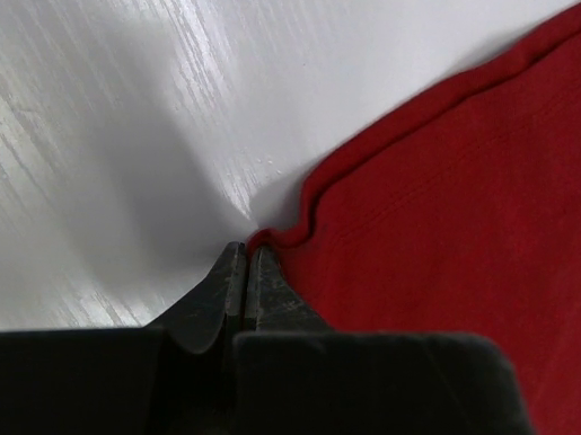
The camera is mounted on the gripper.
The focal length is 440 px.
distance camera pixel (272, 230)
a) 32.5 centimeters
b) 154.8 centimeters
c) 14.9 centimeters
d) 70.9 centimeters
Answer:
c
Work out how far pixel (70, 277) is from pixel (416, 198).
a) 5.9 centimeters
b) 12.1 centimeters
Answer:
b
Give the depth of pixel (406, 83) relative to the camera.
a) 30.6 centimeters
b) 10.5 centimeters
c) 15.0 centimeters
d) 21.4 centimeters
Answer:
c
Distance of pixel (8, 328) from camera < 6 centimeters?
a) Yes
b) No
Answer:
b
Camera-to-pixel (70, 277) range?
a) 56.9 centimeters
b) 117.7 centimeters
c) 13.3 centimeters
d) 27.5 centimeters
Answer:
c
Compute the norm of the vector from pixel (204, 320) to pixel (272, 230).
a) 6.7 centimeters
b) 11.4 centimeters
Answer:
a
